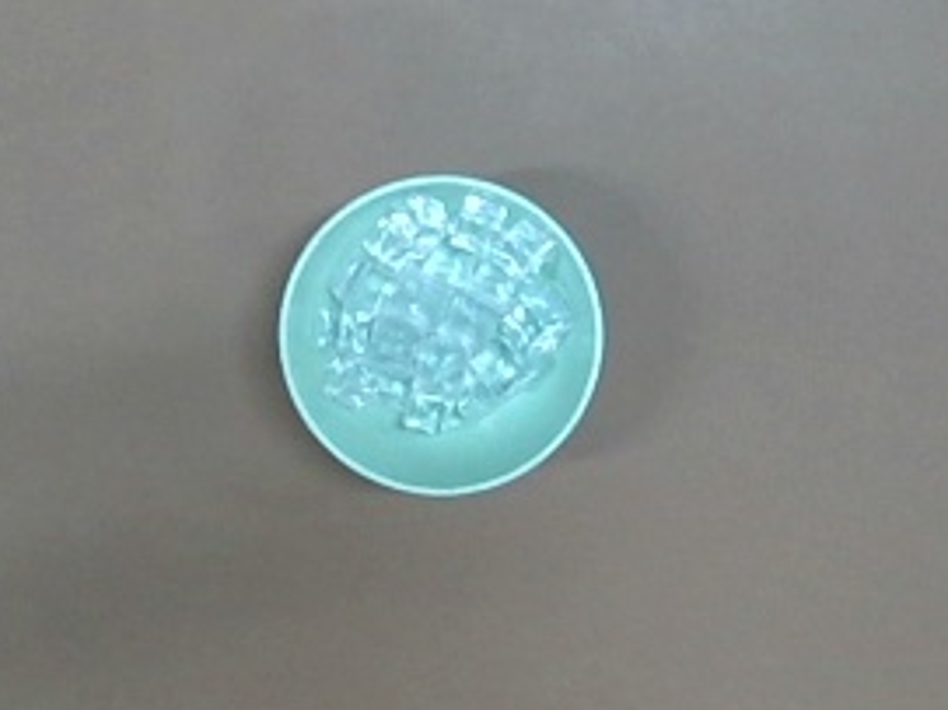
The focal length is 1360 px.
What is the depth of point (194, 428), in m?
0.619
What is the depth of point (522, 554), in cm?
63.2
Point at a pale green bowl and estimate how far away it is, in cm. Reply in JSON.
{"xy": [480, 456], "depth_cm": 58.7}
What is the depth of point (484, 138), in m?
0.605
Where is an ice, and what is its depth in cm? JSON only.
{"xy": [449, 316], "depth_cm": 58.5}
